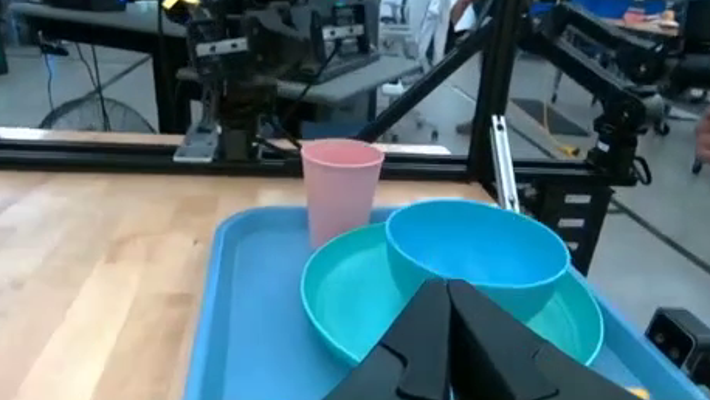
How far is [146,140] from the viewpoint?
832 millimetres

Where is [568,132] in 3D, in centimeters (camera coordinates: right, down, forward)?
(178.6, -56.4, 407.4)

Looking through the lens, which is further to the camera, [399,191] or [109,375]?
[399,191]

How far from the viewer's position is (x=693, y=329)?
36.0 cm

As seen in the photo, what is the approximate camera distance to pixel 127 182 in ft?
2.21

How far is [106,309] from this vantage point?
42.9cm

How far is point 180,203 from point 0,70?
202.15 inches

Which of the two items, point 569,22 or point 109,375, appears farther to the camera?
point 569,22

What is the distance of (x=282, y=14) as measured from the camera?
0.50 meters

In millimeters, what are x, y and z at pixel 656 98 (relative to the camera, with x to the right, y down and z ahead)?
(466, -157, 740)

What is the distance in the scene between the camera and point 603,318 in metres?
0.43

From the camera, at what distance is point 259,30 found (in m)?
0.48

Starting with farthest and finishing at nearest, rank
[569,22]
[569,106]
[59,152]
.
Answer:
[569,106] → [569,22] → [59,152]

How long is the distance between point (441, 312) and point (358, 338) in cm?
32.1

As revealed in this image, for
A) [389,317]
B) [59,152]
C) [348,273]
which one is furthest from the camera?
[59,152]

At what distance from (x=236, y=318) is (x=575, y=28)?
84.6 cm

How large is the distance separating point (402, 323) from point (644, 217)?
126.41 inches

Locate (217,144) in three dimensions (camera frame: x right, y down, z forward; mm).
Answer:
(-191, -77, 724)

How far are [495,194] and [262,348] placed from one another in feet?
1.48

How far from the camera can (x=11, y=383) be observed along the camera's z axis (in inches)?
13.75

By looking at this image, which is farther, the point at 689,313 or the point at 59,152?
the point at 59,152

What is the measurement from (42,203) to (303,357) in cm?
39.9

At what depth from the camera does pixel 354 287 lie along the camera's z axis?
45.5 cm
